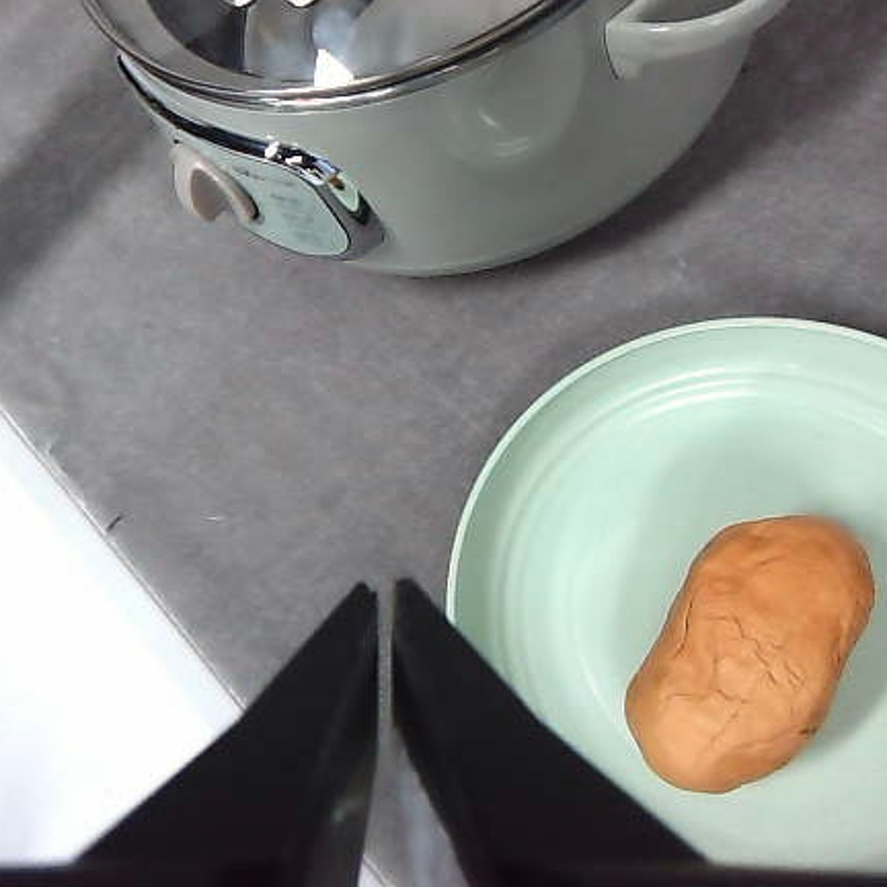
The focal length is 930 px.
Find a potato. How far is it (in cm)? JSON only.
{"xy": [729, 692], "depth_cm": 26.4}
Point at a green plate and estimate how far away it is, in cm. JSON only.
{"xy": [707, 426], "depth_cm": 33.8}
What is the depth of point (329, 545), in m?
0.38
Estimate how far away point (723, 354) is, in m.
0.33
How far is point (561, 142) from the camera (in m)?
0.31
